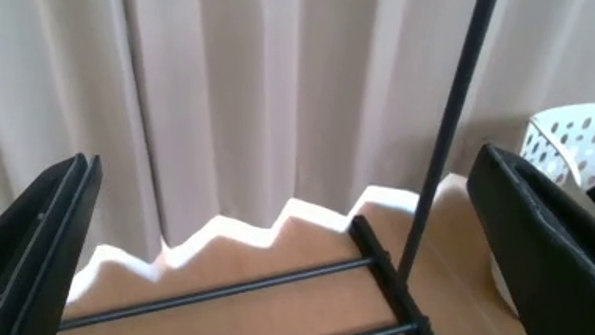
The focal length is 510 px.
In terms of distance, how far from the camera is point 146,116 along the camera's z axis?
0.827 metres

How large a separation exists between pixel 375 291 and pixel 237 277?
0.277 m

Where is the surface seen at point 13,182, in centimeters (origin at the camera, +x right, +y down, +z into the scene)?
(-45.9, 2.3, 79.2)

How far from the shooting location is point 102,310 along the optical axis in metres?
0.949

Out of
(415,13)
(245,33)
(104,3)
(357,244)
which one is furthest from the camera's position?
(357,244)

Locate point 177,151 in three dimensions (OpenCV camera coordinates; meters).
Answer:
(-0.216, -0.031, 0.915)

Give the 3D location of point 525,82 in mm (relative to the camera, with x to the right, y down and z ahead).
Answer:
(465, -175, 1117)

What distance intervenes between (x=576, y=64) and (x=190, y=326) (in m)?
0.951

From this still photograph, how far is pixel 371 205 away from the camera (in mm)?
1231

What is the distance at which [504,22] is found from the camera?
1.031 m

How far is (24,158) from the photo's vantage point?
0.793 meters

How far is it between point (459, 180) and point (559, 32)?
39.1cm

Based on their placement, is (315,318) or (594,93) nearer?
(315,318)

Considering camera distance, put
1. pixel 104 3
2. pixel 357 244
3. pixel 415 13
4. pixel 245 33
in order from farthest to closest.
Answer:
pixel 357 244, pixel 415 13, pixel 245 33, pixel 104 3

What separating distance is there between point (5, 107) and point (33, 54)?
9.0 centimetres

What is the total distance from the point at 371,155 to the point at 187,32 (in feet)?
1.701

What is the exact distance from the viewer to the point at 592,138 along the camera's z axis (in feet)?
3.436

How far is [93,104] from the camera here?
80.4 cm

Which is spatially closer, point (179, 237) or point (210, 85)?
point (210, 85)

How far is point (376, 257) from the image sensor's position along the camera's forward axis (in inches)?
42.15

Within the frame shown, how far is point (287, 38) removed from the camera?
35.18 inches

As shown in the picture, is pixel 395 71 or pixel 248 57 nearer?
pixel 248 57

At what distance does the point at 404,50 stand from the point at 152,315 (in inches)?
27.61
